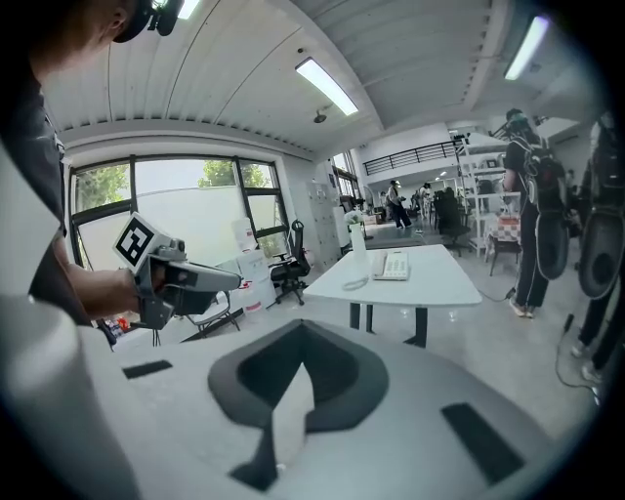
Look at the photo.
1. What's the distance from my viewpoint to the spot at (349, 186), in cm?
About 488.8 cm
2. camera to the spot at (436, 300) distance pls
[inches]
About 14.6 in
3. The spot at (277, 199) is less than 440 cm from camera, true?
Yes
